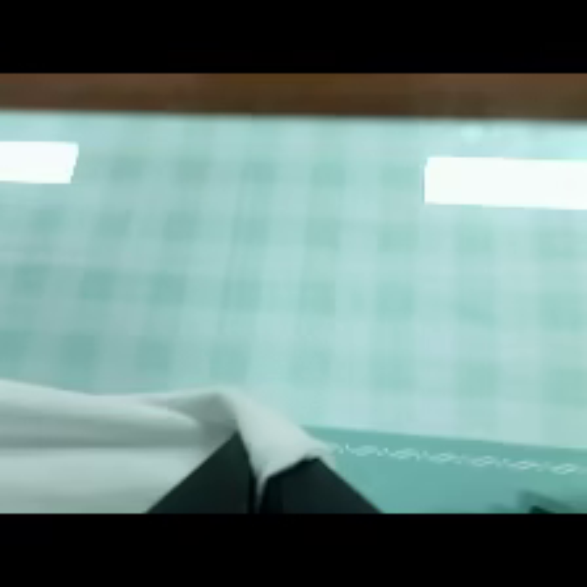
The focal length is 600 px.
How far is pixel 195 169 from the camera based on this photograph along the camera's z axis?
2.370 ft

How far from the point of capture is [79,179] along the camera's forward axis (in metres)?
0.730

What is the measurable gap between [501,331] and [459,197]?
162 millimetres

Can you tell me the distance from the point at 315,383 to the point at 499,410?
179mm

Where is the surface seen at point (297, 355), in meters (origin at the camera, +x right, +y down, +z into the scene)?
(0.044, 0.030, 0.621)

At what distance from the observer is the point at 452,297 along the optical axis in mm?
630

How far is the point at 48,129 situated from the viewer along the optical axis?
76.0cm

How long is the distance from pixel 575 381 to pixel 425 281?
0.173 metres

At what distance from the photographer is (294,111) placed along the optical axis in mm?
737

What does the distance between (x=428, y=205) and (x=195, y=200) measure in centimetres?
26.7

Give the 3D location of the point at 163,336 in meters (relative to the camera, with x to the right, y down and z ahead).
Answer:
(-0.097, 0.011, 0.641)

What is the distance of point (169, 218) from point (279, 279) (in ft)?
0.501

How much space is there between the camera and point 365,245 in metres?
0.664

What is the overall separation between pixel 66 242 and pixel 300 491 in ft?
2.027

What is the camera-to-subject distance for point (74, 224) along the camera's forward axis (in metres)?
0.707

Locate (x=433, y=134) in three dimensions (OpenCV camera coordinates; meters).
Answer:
(0.209, -0.224, 0.704)

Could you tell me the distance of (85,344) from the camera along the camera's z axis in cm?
64.9

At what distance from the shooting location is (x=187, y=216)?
2.293 ft
